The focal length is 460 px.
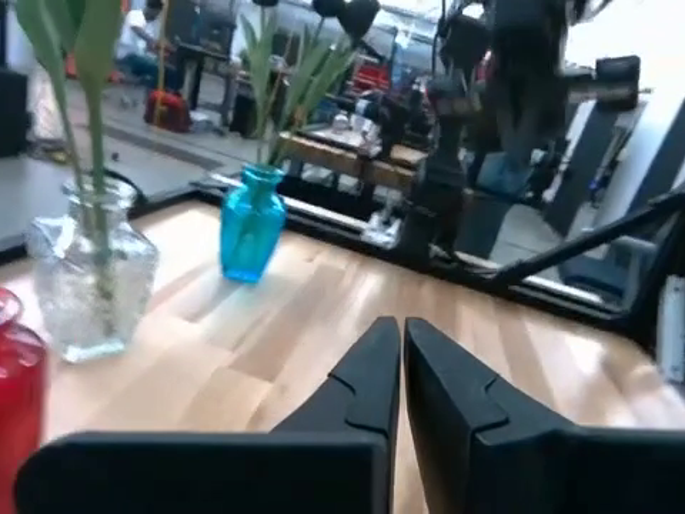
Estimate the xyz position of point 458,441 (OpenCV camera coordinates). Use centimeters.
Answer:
(1.6, 2.6, 6.4)

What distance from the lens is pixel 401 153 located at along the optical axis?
187.8 cm

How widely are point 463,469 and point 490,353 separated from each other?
1.629ft

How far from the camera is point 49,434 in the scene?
28.0cm

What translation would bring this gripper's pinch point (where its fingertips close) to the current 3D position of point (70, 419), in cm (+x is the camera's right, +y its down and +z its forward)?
(-18.6, 8.2, 18.6)

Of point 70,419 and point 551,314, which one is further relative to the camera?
point 551,314

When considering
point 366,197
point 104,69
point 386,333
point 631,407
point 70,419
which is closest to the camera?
point 386,333

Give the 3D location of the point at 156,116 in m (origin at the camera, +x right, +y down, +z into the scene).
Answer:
(-2.001, -1.514, 5.053)

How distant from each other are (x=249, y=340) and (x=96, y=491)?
1.312 ft

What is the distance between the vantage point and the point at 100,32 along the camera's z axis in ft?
0.805

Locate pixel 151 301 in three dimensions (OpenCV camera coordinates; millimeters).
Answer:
(-180, 43, 444)

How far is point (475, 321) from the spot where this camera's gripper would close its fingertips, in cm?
52.2

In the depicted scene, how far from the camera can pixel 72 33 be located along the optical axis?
244 mm

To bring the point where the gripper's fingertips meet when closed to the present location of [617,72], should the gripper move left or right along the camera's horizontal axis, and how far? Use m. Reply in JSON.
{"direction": "right", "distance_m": 0.211}

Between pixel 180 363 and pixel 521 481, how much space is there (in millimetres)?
362

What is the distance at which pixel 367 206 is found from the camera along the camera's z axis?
1.675m

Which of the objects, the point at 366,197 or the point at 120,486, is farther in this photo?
the point at 366,197

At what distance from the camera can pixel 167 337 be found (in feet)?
1.312

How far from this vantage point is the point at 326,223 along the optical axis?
0.784 metres

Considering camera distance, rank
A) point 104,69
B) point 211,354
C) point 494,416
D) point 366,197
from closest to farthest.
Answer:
1. point 494,416
2. point 104,69
3. point 211,354
4. point 366,197

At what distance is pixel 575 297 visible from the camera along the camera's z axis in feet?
2.432

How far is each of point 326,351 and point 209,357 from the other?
0.110 m

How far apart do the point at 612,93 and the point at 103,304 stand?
1.436ft

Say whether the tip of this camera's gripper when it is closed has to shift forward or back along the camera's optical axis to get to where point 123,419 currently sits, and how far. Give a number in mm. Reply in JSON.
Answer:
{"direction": "forward", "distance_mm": 196}

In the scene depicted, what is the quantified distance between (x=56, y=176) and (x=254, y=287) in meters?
3.200

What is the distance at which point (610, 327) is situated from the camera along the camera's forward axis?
2.264 feet

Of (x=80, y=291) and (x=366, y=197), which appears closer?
(x=80, y=291)
